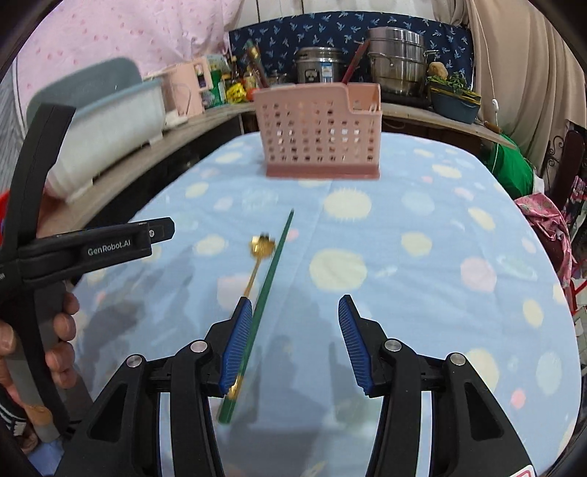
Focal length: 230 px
I want to know how far point (316, 348) is from point (167, 371). I need it in centimeters. Return JSON.
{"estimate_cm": 11.7}
Point (465, 163) is how far from the camera? I need it in centimeters. Return JSON.
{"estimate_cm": 37.6}
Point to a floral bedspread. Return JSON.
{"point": null}
